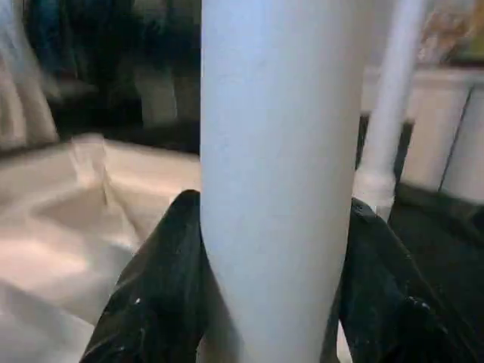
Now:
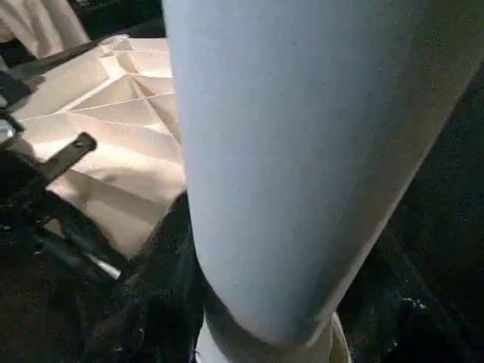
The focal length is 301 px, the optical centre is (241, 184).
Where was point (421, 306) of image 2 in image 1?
on the gripper
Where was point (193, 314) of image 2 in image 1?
on the gripper
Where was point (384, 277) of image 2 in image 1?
on the gripper
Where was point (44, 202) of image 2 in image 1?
out of view
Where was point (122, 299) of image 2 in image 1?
on the gripper
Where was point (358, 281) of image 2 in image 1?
on the gripper
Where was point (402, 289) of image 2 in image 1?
on the gripper
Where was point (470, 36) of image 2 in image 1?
on the gripper
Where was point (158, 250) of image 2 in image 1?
on the gripper
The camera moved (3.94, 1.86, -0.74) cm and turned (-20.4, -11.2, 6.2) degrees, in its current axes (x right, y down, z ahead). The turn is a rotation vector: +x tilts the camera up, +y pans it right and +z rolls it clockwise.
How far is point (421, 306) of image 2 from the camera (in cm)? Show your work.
Match in image 1: it moves with the camera, so can't triangulate
Estimated depth ≈ 6.1 cm
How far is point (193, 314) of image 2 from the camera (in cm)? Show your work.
Match in image 1: it moves with the camera, so can't triangulate
Estimated depth ≈ 7.7 cm
